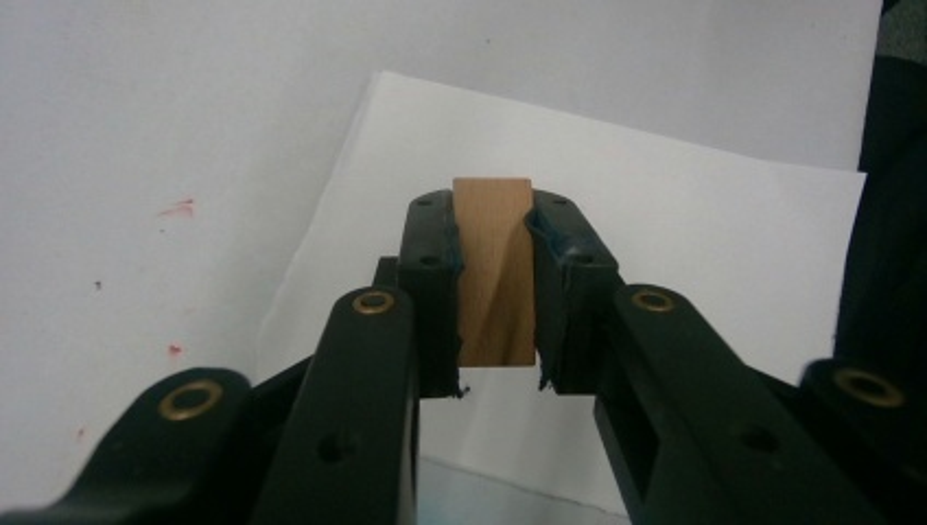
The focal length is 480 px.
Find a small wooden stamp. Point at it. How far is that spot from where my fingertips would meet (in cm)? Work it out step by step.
Where the fingertips would meet: at (484, 242), depth ≈ 10.8 cm
Small wooden stamp: at (495, 272), depth ≈ 10.0 cm
Forward = object depth − fingertip depth = 10.0 − 10.8 = -0.8 cm
Right of the fingertips ≈ 0.2 cm
Down from the fingertips ≈ 0.7 cm
Total distance = √(forward² + right² + down²) = √((-0.8)² + 0.2² + 0.7²) = 1.1 cm
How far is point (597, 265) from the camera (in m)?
0.080
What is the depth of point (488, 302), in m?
0.100
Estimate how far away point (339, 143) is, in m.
0.149
